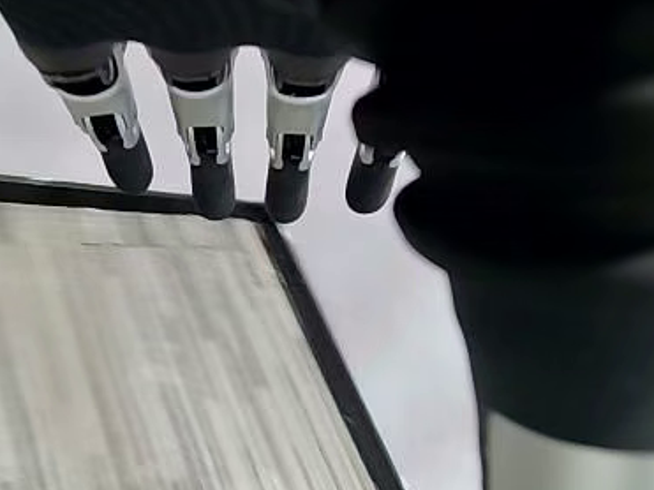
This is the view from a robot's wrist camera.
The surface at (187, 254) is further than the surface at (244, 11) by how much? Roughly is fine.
33 in
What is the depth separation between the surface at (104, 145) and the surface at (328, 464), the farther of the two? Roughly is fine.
28 in
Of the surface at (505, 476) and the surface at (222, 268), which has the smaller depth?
The surface at (505, 476)
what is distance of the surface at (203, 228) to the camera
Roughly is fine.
39 in
